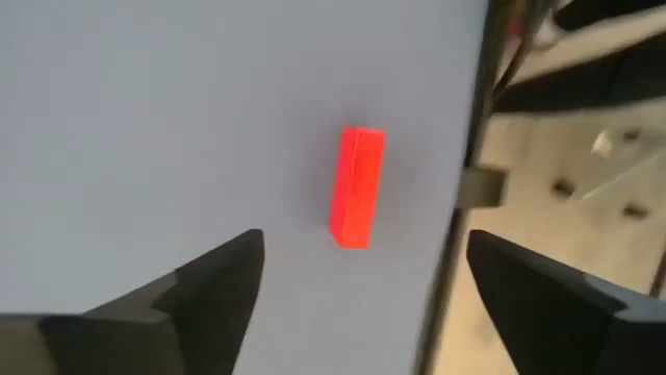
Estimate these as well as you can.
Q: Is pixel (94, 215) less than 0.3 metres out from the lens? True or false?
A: true
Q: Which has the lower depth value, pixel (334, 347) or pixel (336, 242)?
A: pixel (336, 242)
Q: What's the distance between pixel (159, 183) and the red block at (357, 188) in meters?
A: 0.103
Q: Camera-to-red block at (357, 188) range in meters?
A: 0.176
